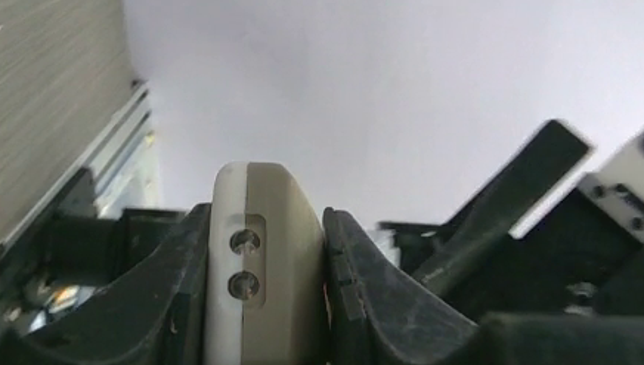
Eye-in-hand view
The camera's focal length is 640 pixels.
How far from the camera would you say the spot at <297, 129> is? No need to be exact.
820 mm.
Can you see whether the spot at <87, 15> or the spot at <216, 238> is farther from the camera?
The spot at <87, 15>.
Which sits in front relative to the camera, the spot at <321, 235> or the spot at <395, 76>?
The spot at <321, 235>.
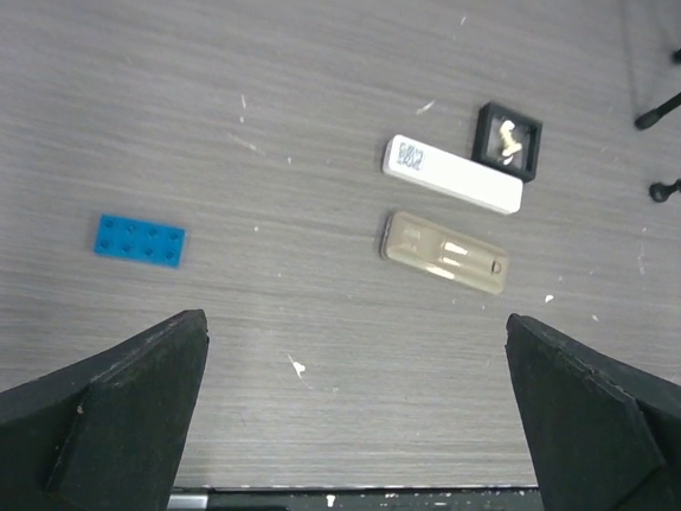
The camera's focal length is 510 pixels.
How far from the camera would you say the spot at <254, 8> is? No need to be exact.
495 mm.
Can you see whether the spot at <464, 295> or the spot at <263, 429> is farther from the camera?
The spot at <464, 295>.
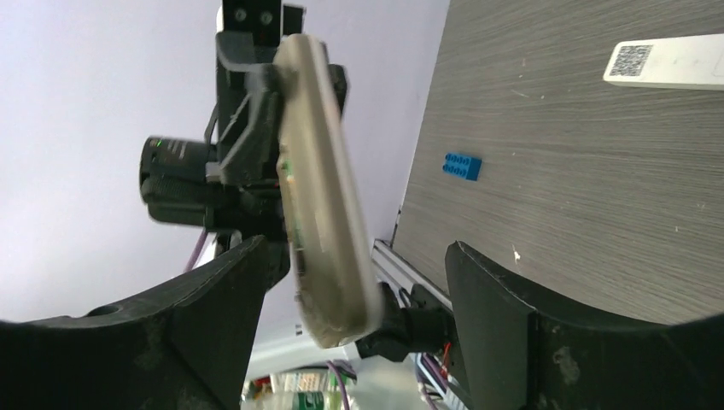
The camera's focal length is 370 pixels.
How far from the camera would you say the spot at <687, 309> is? No need to be exact.
270 mm.
Can you see whether the spot at <674, 117> or the spot at <491, 138> is farther from the camera?
The spot at <491, 138>.
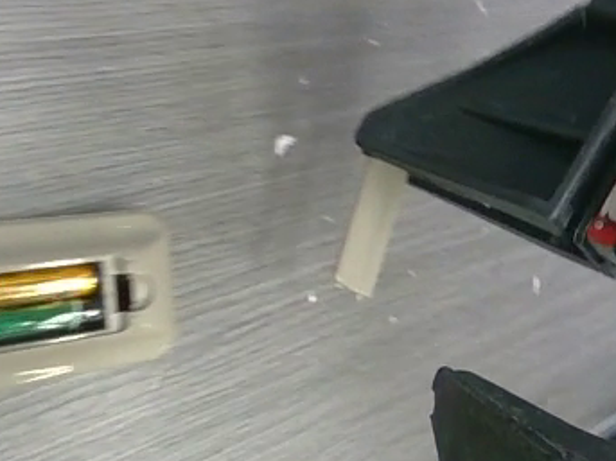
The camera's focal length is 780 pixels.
How far from the camera would you say the spot at <273, 447> is? No need to be exact.
305 mm.
Can you see whether the spot at <42, 460> or the spot at <557, 359> is farther from the camera?
The spot at <557, 359>.
